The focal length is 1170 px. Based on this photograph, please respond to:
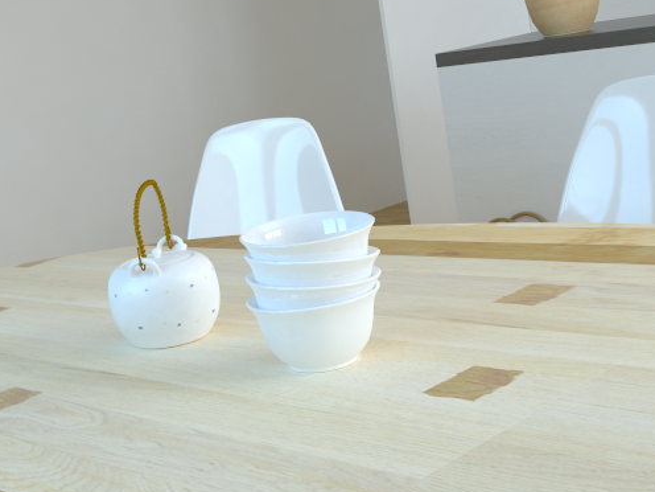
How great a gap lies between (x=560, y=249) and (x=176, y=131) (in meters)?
4.02

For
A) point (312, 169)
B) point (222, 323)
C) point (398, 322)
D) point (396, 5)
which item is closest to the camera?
point (398, 322)

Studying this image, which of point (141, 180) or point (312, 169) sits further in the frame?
point (141, 180)

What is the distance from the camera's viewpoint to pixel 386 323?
1.46 meters

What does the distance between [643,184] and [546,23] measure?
1.10 m

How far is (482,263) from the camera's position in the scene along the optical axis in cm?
170

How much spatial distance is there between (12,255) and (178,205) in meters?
0.95

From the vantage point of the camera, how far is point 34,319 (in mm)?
1785

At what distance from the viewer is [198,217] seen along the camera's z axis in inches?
107

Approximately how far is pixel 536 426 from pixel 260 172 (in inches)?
68.0

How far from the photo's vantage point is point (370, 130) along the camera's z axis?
6.56 meters

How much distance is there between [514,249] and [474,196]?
1.68 m

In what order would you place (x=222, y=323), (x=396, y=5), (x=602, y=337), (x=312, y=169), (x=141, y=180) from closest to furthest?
(x=602, y=337) → (x=222, y=323) → (x=312, y=169) → (x=396, y=5) → (x=141, y=180)

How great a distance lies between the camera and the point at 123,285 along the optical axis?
4.84 feet

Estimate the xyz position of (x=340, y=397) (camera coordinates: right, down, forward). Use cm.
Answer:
(1, 15, 121)

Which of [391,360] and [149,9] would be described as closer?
[391,360]

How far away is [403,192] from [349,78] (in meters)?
0.77

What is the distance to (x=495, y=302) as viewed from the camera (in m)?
1.49

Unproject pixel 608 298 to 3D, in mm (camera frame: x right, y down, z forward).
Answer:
(331, 61, 1430)

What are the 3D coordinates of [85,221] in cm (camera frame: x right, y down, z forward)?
(-109, -11, 519)

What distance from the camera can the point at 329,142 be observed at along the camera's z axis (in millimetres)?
6323

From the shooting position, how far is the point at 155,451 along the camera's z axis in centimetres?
112

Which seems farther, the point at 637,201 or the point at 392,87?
the point at 392,87
